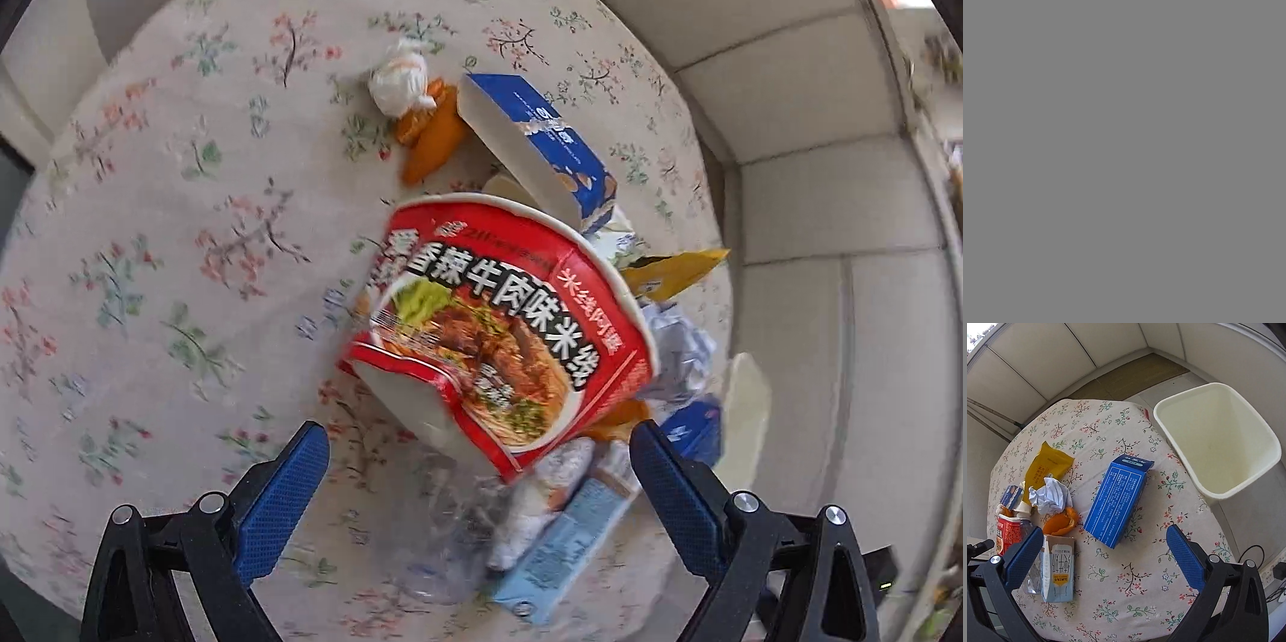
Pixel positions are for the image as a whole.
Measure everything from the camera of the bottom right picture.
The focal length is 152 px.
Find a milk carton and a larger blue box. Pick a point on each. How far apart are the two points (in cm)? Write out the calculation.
Milk carton: at (1058, 571), depth ≈ 20.9 cm
Larger blue box: at (1118, 500), depth ≈ 20.2 cm
Offset in the image plane ≈ 15.2 cm
Depth offset = 20.9 − 20.2 = 0.7 cm
Straight-line distance = √(offset in the image plane² + depth offset²) = √(15.2² + 0.7²) = 15.2 cm
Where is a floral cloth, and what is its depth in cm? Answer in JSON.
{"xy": [1132, 581], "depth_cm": 19.3}
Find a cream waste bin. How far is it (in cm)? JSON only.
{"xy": [1218, 433], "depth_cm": 34.2}
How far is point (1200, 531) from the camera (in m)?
0.173
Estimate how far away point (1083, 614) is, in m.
0.198
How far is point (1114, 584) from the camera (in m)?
0.201
